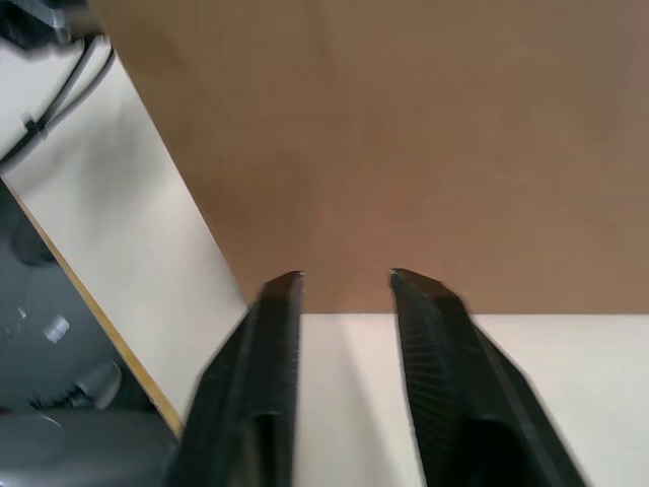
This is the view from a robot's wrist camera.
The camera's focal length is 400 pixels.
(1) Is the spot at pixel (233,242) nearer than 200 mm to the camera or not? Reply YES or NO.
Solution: YES
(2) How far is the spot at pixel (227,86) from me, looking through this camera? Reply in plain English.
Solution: The camera sees the spot at pixel (227,86) at a depth of 95 mm.
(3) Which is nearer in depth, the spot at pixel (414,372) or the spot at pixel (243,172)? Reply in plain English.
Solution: When the spot at pixel (414,372) and the spot at pixel (243,172) are compared by distance to the camera, the closer is the spot at pixel (414,372).
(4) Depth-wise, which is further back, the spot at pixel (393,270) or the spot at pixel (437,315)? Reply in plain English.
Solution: Of the two, the spot at pixel (393,270) and the spot at pixel (437,315), the farther is the spot at pixel (393,270).
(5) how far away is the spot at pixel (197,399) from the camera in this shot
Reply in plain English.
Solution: The spot at pixel (197,399) sits 64 mm from the camera.
